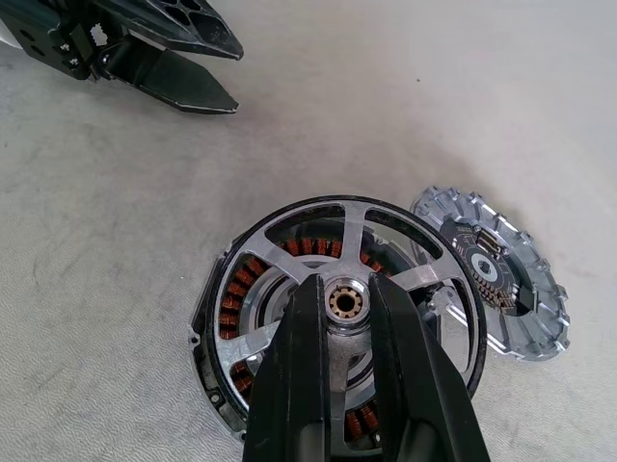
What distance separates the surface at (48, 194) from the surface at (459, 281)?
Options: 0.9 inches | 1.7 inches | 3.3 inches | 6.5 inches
6.5 inches
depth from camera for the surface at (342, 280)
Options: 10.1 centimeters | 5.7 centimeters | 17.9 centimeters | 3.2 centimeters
10.1 centimeters
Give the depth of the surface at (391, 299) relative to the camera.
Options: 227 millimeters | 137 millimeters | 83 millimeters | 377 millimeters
83 millimeters
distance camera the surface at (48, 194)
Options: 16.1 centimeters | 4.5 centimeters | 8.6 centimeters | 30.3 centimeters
16.1 centimeters
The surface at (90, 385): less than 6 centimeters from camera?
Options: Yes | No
No
